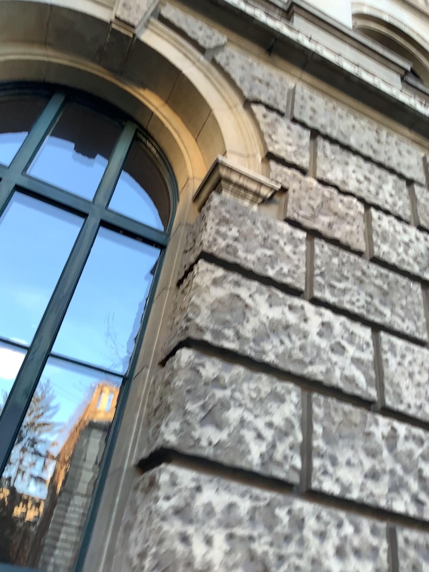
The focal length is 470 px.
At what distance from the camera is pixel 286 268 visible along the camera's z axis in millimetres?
2633

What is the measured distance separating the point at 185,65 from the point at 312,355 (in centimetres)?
226

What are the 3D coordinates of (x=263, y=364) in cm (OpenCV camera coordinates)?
(24, 40, 225)

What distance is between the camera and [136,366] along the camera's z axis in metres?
2.59

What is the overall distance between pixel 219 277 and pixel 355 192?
1458 millimetres

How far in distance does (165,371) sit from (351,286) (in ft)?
4.21

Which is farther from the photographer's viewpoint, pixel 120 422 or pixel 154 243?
pixel 154 243

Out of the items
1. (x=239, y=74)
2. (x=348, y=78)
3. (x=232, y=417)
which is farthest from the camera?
(x=348, y=78)

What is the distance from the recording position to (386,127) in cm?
401

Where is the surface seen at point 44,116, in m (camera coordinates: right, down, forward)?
(-1.12, -1.08, 3.13)

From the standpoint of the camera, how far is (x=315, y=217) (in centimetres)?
300

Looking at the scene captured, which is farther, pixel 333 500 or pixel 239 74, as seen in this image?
pixel 239 74

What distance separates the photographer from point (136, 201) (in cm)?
483

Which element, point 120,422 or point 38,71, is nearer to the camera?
point 120,422

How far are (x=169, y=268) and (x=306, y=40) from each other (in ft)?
7.78

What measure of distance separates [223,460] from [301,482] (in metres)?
0.38

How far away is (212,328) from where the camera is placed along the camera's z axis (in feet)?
7.32

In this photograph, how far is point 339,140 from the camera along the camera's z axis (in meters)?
3.58

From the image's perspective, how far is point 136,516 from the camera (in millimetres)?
1819

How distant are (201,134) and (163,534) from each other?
258cm

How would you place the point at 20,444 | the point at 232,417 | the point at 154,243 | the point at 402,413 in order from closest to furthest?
the point at 232,417 → the point at 20,444 → the point at 402,413 → the point at 154,243

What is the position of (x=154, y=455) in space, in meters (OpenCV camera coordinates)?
(-0.24, 0.72, 1.95)

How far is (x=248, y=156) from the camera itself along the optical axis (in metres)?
3.12
